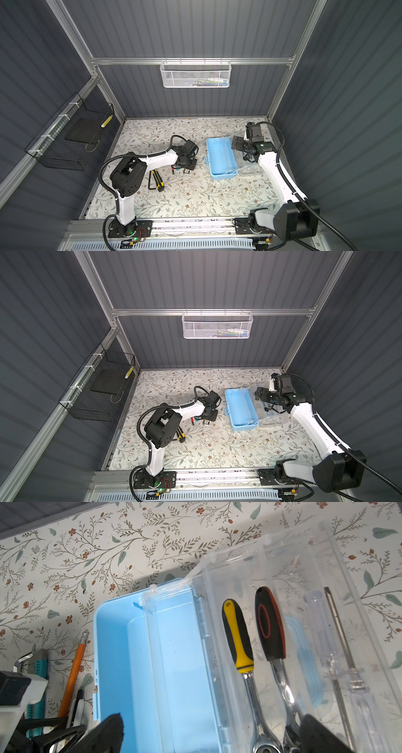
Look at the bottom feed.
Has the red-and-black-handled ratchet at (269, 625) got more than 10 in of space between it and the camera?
no
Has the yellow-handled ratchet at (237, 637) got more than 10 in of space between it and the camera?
no
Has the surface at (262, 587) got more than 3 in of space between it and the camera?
yes
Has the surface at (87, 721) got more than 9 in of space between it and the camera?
yes
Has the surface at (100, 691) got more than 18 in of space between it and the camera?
no
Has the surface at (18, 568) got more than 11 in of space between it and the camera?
yes
